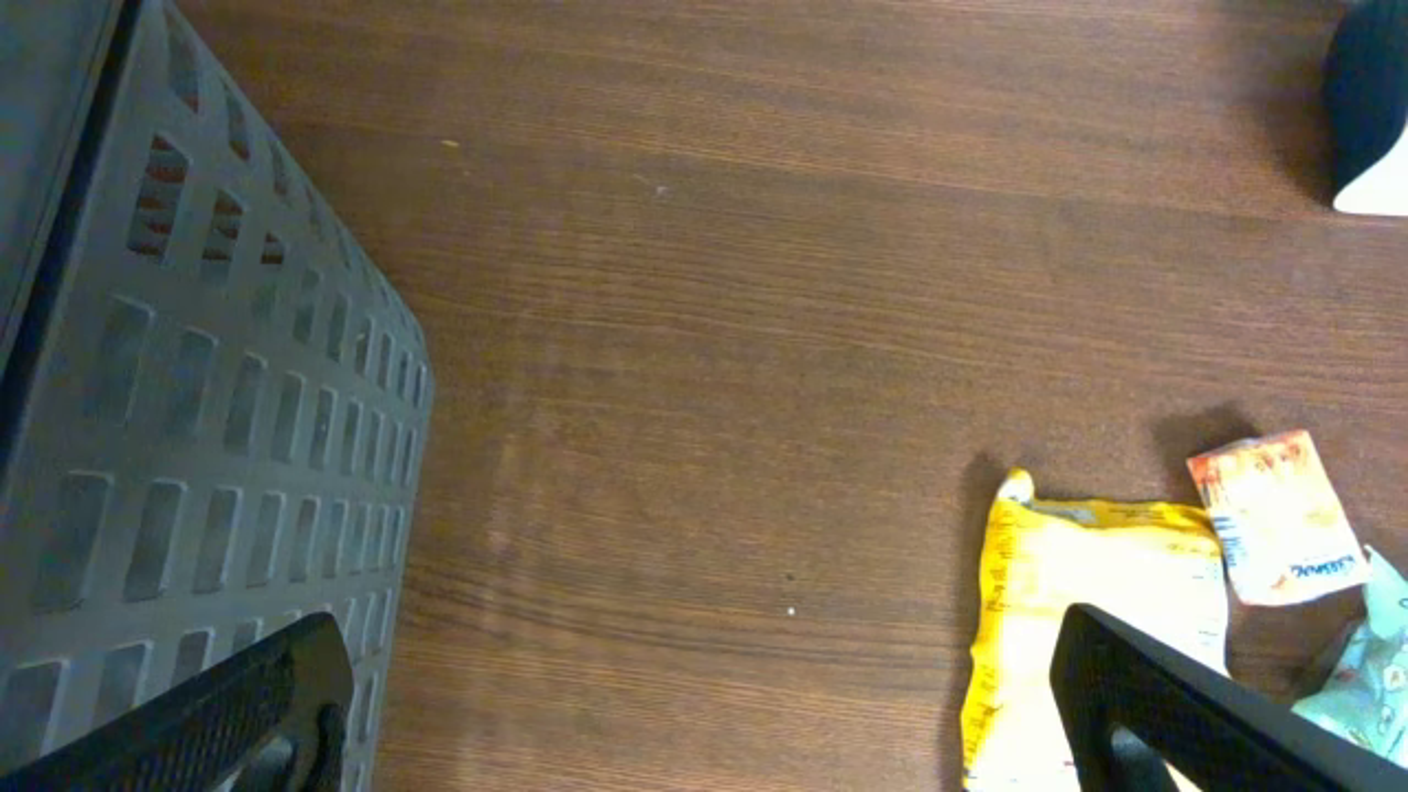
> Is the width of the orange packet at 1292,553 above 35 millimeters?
yes
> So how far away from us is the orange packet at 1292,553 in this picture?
approximately 338 millimeters
